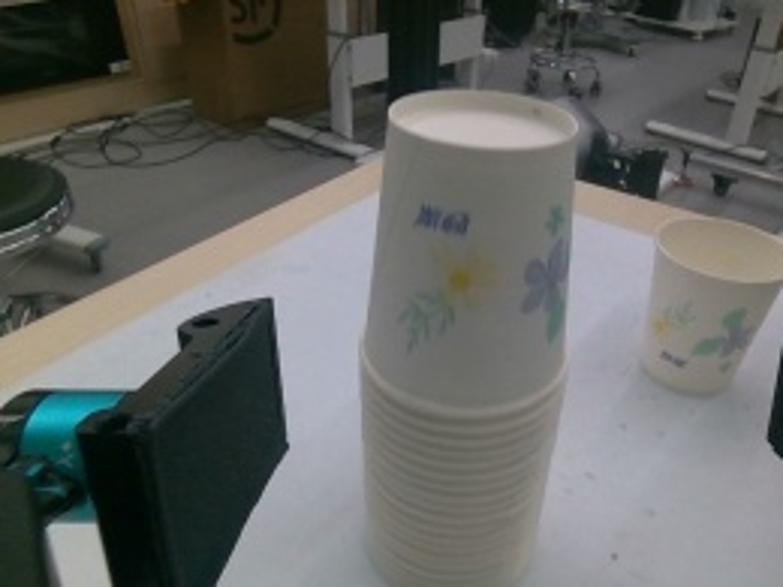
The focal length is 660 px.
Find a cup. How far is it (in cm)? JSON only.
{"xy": [715, 299], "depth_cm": 32.4}
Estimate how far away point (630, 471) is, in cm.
31.9
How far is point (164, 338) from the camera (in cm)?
37.9
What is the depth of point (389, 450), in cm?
21.9
